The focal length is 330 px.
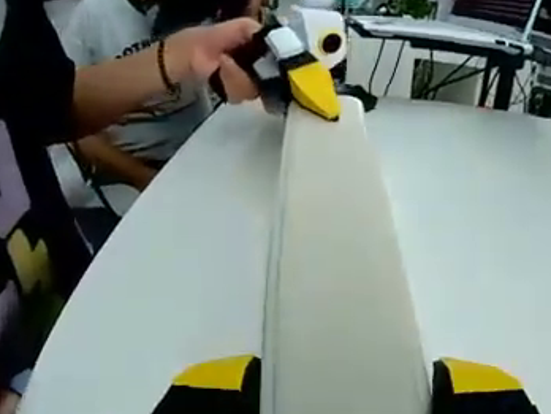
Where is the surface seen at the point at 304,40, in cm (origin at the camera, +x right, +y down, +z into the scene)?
(1.8, -13.2, 24.1)

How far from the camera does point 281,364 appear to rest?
0.339ft

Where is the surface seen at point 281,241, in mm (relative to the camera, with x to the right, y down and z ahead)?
(2, 15, 146)

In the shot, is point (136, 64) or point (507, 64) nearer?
point (136, 64)

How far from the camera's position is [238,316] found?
15.6cm

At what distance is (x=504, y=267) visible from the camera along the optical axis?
0.532ft

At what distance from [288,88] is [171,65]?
14.8 cm

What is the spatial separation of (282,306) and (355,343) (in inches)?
1.19

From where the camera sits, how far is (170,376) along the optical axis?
5.09 inches

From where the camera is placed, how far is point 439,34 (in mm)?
356

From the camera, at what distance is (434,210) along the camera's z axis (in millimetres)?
216

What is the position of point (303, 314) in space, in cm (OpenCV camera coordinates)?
(0.9, 3.9, 11.7)

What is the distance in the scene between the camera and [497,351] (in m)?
0.119

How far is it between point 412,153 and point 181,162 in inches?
8.61

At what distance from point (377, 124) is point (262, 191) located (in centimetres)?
18.8

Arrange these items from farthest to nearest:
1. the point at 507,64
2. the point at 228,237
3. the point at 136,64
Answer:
the point at 507,64
the point at 136,64
the point at 228,237

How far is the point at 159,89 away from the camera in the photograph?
1.115 ft

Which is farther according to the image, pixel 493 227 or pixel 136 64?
pixel 136 64

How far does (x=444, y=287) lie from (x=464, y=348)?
0.130ft

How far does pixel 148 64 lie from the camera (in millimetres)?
325

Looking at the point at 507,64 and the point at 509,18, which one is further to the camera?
the point at 507,64

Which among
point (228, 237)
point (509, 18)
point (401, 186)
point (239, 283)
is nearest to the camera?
point (239, 283)

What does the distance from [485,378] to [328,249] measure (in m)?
0.082
